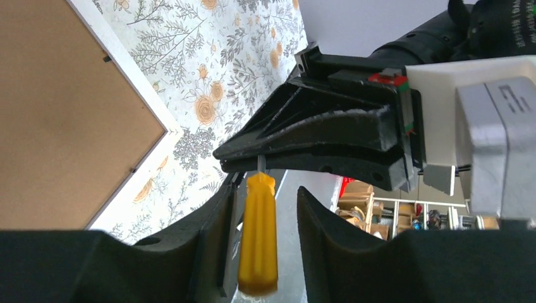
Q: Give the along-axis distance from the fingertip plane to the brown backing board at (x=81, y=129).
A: About 78 mm.
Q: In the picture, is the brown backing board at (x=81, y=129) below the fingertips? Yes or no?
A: No.
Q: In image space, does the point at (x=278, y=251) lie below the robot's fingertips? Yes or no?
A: Yes.
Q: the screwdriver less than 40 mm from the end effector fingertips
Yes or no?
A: No.
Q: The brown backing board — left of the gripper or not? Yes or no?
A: Yes.
